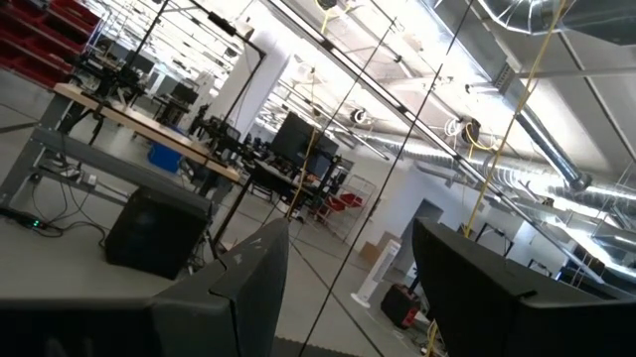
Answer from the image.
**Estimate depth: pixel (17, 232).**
about 176.6 centimeters

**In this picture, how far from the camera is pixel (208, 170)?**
about 237.7 centimeters

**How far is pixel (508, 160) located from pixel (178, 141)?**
about 390.9 centimeters

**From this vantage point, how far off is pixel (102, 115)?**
about 197.0 centimeters

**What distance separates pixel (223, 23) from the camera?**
about 274.3 centimeters

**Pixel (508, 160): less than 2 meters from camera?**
no

